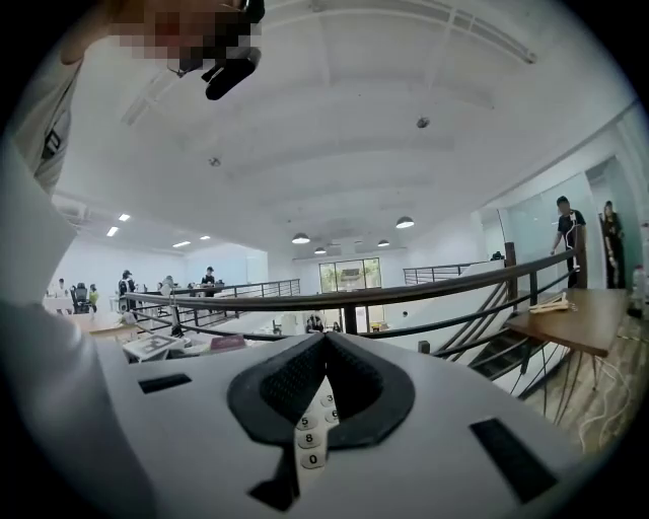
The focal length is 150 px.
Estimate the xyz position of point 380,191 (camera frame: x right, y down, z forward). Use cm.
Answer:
(172.2, -207.2, 439.7)

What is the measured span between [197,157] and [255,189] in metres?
1.694

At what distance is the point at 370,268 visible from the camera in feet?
24.407

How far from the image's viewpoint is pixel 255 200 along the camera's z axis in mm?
4271

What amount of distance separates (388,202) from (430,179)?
1.587 metres

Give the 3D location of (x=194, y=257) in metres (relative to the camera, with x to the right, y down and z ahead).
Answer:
(-6.007, 0.029, 5.726)

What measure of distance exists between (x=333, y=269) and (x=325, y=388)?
7.176 metres

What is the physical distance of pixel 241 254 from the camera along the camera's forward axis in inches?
223.79

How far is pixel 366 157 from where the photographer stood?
3.139 m

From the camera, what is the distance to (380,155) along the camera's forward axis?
305.5cm

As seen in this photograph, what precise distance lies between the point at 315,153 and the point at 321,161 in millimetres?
295

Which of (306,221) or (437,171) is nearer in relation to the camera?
(437,171)

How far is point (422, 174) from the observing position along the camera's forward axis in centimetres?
360.0

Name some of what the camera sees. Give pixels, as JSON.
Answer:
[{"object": "keypad", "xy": [310, 438]}]

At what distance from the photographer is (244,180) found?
11.076 feet

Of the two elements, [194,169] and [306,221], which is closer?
[194,169]

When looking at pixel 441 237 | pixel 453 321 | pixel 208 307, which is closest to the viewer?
pixel 453 321

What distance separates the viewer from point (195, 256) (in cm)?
572.8
